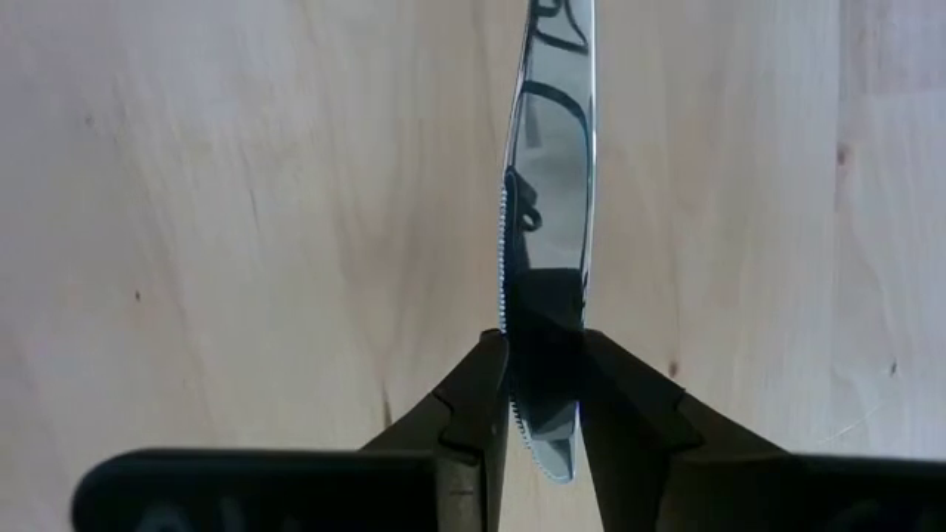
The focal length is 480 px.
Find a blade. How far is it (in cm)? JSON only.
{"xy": [547, 207], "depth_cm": 9.2}
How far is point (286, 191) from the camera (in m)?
0.127
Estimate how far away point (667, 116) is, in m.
0.128
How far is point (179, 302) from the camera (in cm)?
13.1
